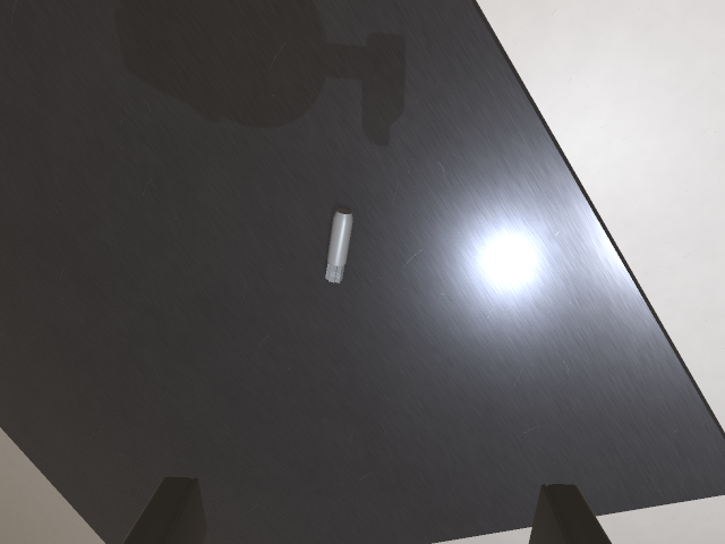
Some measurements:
The plug at x=339, y=245 has a depth from the camera of 12.7 inches.
The direct distance between the plug at x=339, y=245 and the spot at x=636, y=164 works out to 36.9 inches.
Looking through the camera, the spot at x=128, y=40 is about 12.9 inches away.
The depth of the spot at x=358, y=418 is 15.8 inches.
Ranking the spot at x=86, y=122 and the spot at x=603, y=2 by depth, the farther comes out as the spot at x=603, y=2.
The estimated depth of the spot at x=225, y=255 from the camera is 14.9 inches.
